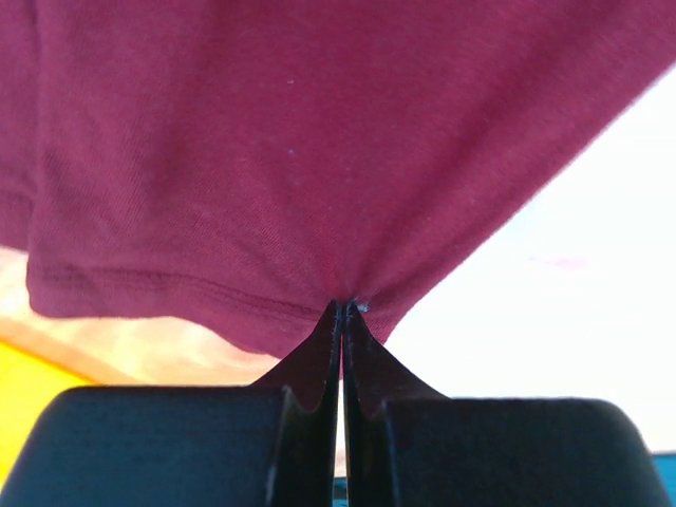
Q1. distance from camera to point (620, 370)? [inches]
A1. 6.2 inches, roughly.

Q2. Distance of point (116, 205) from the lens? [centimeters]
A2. Maybe 12.8 centimeters.

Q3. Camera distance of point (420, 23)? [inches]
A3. I'd estimate 3.4 inches.

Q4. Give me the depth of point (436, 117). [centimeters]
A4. Somewhere near 9.8 centimeters.

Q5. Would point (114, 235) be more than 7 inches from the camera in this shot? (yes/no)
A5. no

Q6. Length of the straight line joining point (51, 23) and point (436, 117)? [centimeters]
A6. Around 9.4 centimeters, point to point.

